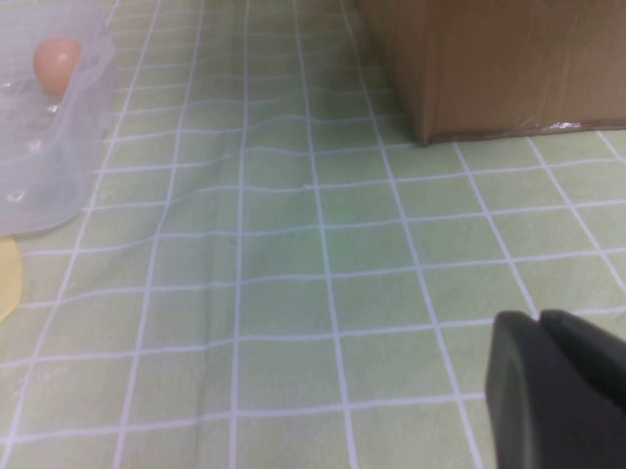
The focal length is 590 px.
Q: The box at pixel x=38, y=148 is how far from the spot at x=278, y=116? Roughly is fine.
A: 0.17 metres.
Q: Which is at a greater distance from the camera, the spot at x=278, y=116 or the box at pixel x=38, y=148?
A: The spot at x=278, y=116.
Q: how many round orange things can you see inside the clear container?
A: there's just one in view.
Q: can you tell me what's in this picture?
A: a green surface with a grid of pale lines, with a brown boxy object at the top right, part of a see-through container holding something at the left, a bit of something yellow below it, and a dark gripper part in the bottom right corner.
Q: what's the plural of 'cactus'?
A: cacti, or cactuses
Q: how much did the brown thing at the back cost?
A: can't tell from a photo
